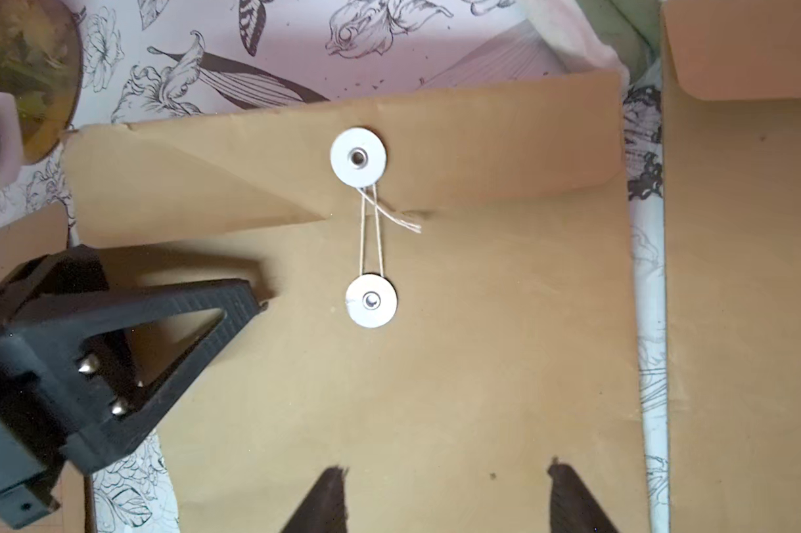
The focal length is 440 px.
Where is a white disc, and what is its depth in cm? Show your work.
Pixel: (371, 294)
Edges: (371, 274), (371, 327)
Size in pixels = 327 - 274 = 53 px
Physical size ≈ 2.5 cm
Distance from the camera = focal length * physical size / size in pixels = 440 * 2.5 / 53 = 20.8 cm
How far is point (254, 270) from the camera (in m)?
0.209
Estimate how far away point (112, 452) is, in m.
0.188
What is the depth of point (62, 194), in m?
0.376
